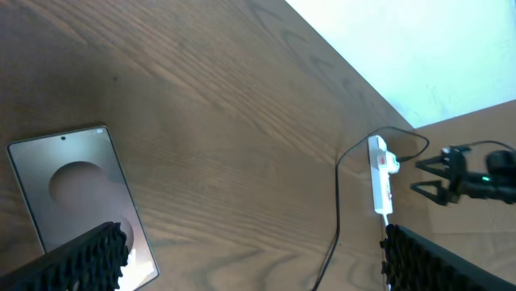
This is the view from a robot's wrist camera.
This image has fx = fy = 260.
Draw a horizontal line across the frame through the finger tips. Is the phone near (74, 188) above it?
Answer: yes
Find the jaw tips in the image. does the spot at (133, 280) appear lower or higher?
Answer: lower
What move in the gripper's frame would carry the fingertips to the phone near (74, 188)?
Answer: 6.7 in to the left, 2.7 in down and 5.0 in forward
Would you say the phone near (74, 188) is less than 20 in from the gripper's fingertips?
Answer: yes
